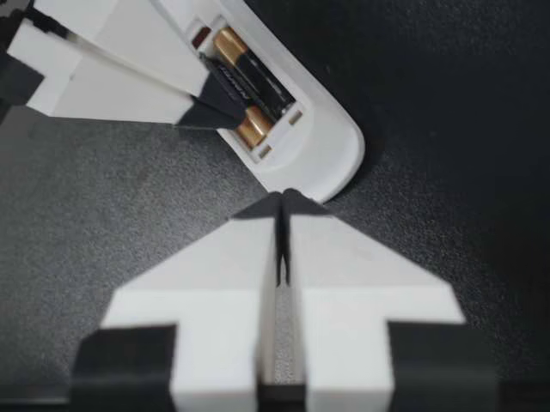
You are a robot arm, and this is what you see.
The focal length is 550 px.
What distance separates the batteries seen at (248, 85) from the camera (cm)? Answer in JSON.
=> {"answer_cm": 23.6}
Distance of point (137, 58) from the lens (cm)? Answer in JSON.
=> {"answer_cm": 16.6}
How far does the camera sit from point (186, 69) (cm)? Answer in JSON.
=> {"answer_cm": 17.9}
